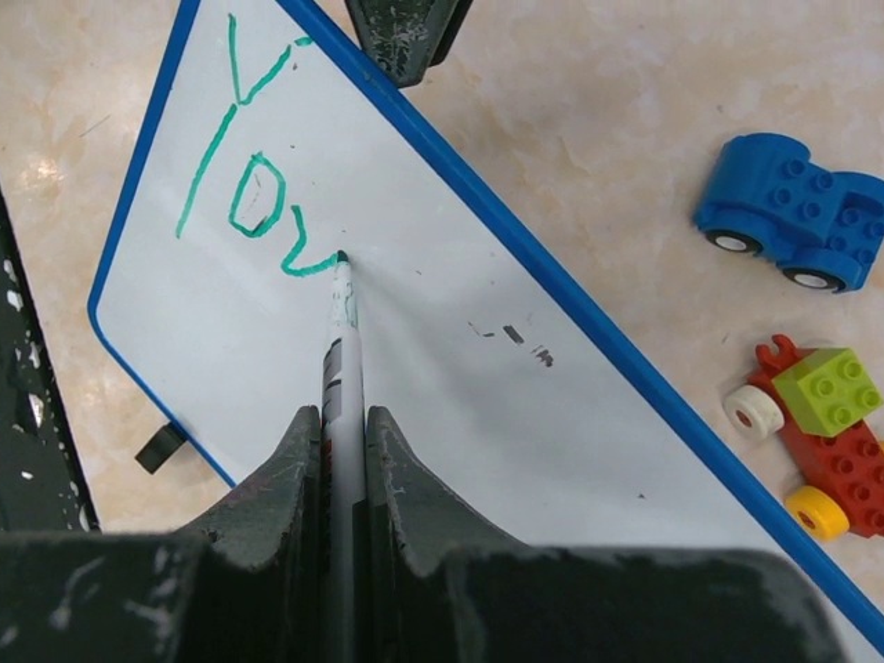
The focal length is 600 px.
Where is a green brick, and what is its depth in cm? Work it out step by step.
Location: (832, 397)
Opposite edges: (806, 358), (849, 425)
Apparent size = √((849 − 806)² + (425 − 358)²) = 80 px
Real size ≈ 3.6 cm
Depth = focal length × real size / apparent size = 600 × 3.6 / 80 = 27.0 cm
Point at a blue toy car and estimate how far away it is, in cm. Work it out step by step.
Location: (803, 214)
Opposite edges: (713, 173), (878, 249)
Apparent size = √((878 − 713)² + (249 − 173)²) = 182 px
Real size ≈ 9.8 cm
Depth = focal length × real size / apparent size = 600 × 9.8 / 182 = 32.3 cm
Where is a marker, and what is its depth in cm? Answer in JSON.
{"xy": [343, 401], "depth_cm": 13.4}
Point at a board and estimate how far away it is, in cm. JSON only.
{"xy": [294, 166], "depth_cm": 17.3}
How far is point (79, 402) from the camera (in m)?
0.32
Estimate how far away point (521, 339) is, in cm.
15.9
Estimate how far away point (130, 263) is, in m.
0.24
